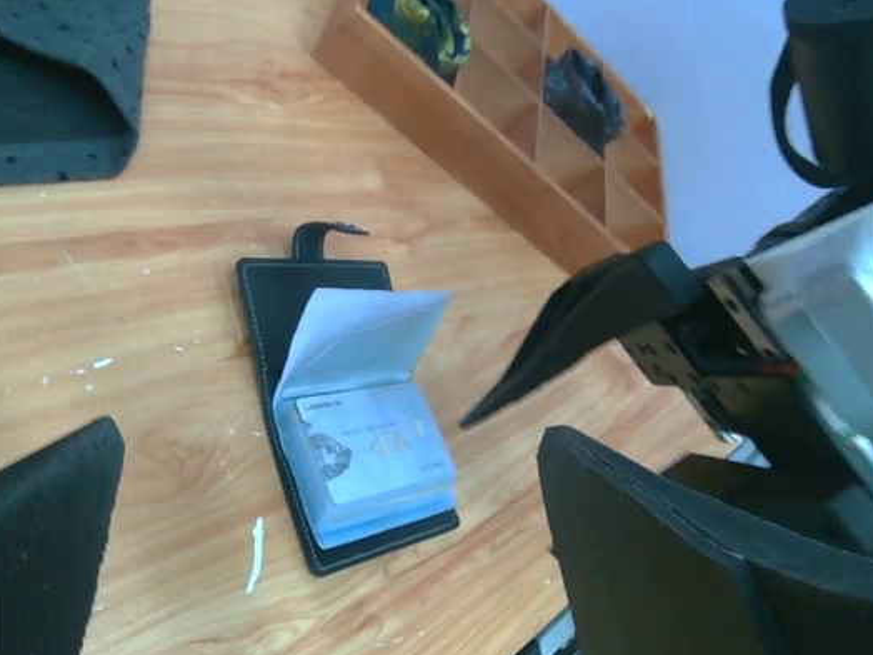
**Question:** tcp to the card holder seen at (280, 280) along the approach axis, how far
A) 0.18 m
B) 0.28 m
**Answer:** A)

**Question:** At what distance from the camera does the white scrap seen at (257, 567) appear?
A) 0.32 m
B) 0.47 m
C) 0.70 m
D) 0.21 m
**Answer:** A)

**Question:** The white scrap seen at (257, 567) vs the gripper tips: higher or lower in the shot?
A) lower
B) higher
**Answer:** A)

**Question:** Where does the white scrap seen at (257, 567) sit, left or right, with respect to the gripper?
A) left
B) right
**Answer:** A)

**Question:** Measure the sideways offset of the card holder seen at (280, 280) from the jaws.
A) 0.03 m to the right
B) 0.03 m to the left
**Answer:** B)

